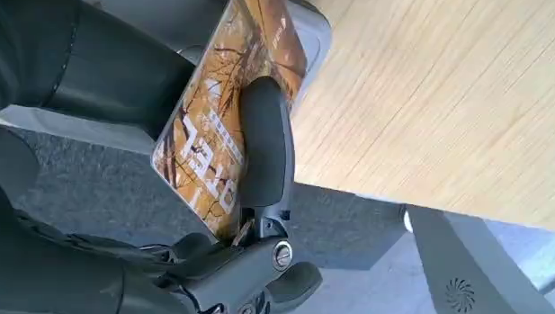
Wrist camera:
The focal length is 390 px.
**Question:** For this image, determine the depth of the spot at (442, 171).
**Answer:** The distance between the lens and the spot at (442, 171) is 0.286m.

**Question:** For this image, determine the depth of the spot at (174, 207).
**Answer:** The distance between the lens and the spot at (174, 207) is 1.323m.

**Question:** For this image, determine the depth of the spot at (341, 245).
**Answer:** The distance between the lens and the spot at (341, 245) is 1.686m.

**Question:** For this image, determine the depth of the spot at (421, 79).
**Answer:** The distance between the lens and the spot at (421, 79) is 0.222m.

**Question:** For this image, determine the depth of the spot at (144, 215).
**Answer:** The distance between the lens and the spot at (144, 215) is 1.300m.

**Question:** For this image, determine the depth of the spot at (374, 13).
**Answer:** The distance between the lens and the spot at (374, 13) is 0.185m.

